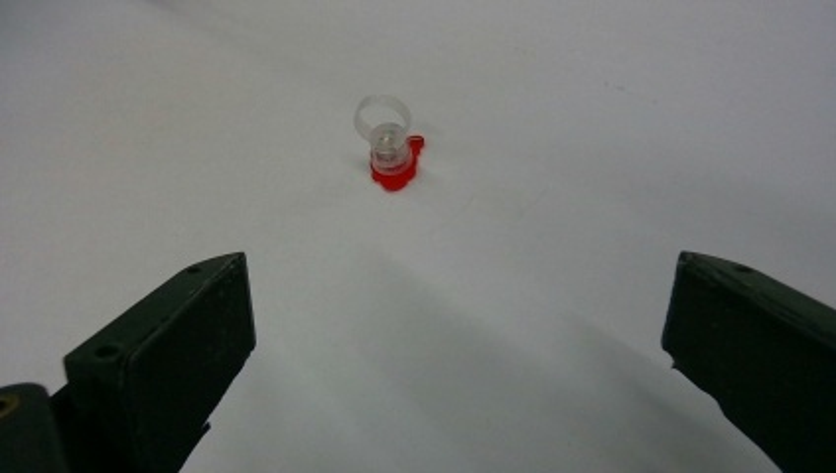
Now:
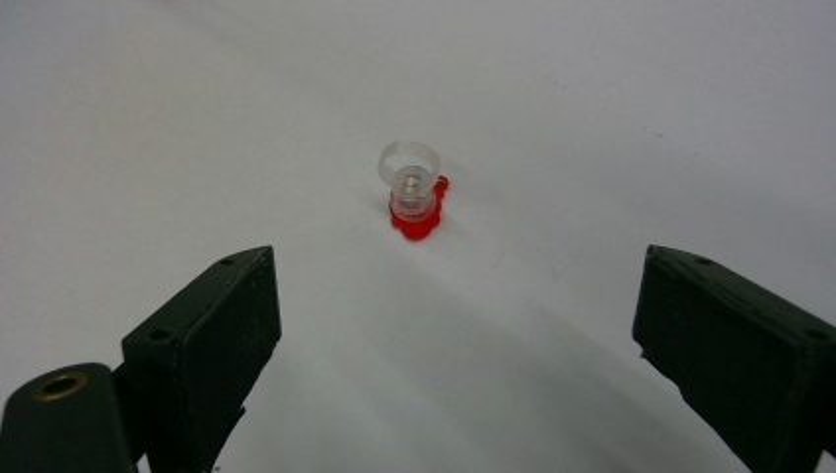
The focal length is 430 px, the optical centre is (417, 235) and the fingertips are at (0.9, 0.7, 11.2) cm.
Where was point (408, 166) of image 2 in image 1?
[384, 123]
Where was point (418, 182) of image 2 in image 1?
[393, 136]
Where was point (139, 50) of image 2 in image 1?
[148, 53]
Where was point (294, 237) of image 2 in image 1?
[284, 196]
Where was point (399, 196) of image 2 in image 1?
[376, 149]
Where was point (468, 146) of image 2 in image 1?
[442, 109]
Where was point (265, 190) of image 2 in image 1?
[258, 160]
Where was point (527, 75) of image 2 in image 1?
[497, 47]
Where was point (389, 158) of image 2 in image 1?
[363, 111]
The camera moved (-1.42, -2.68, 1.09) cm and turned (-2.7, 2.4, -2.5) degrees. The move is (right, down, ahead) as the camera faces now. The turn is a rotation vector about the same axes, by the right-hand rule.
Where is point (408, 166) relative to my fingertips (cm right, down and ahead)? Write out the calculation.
Match in image 1: (384, 123)
Lens distortion: small
Corrected for the turn = (384, 123) rotated by (2.7, -2.4, 2.5) degrees = (371, 99)
Disparity in y = 99 - 166 = -67 px
Pixels from centre = 99 - 235 = -136 px
Depth = (focal length · move down - pixels from centre · move ahead) / disparity = (430 · (-2.68) - (-136) · 1.09) / (-67) = (-1152.4 - (-148.24)) / (-67) = -1004.16 / (-67) = 15.0 cm
Right of the camera = (x - centre x) · depth / focal length = (408 - 417) · 15.0 / 430 = -0.3 cm
Down from the camera = (y - centre y) · depth / focal length = (166 - 235) · 15.0 / 430 = -2.4 cm
Offset = (right, down, depth) - fingertips = (-0.3, -2.4, 15.0) - (0.9, 0.7, 11.2) = (-1.2, -3.1, 3.8) cm
If I closed now, would that point be between the fingertips? no
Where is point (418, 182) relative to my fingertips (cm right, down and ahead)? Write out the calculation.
Match in image 1: (393, 136)
Lens distortion: small
Corrected for the turn = (393, 136) rotated by (2.7, -2.4, 2.5) degrees = (379, 113)
Disparity in y = 113 - 182 = -69 px
Pixels from centre = 113 - 235 = -122 px
Depth = (focal length · move down - pixels from centre · move ahead) / disparity = (430 · (-2.68) - (-122) · 1.09) / (-69) = (-1152.4 - (-132.98)) / (-69) = -1019.42 / (-69) = 14.8 cm
Right of the camera = (x - centre x) · depth / focal length = (418 - 417) · 14.8 / 430 = 0.0 cm
Down from the camera = (y - centre y) · depth / focal length = (182 - 235) · 14.8 / 430 = -1.8 cm
Offset = (right, down, depth) - fingertips = (0.0, -1.8, 14.8) - (0.9, 0.7, 11.2) = (-0.9, -2.5, 3.6) cm
If I closed now, would that point be between the fingertips? no
